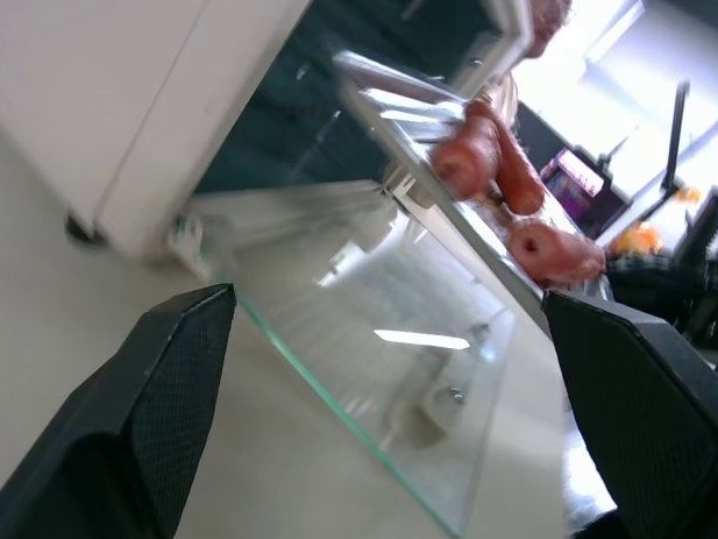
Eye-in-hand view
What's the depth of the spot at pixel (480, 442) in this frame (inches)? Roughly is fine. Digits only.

10

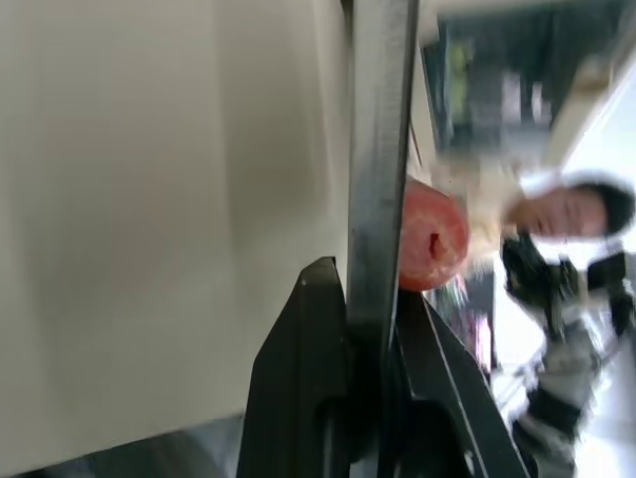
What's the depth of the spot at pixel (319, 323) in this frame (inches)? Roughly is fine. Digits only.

3

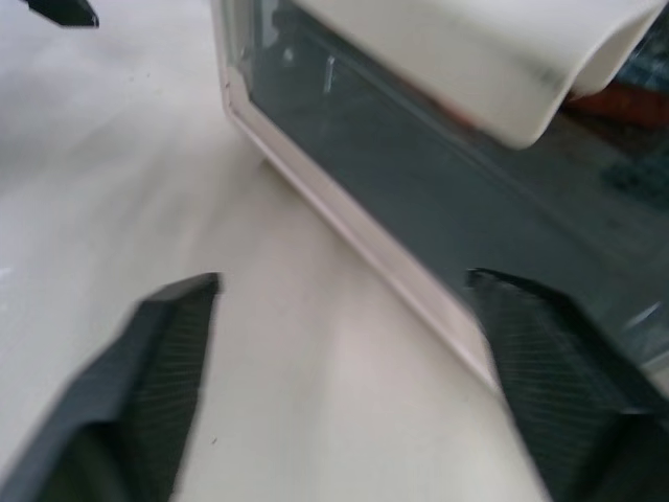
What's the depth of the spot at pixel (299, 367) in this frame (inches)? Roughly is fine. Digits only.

7

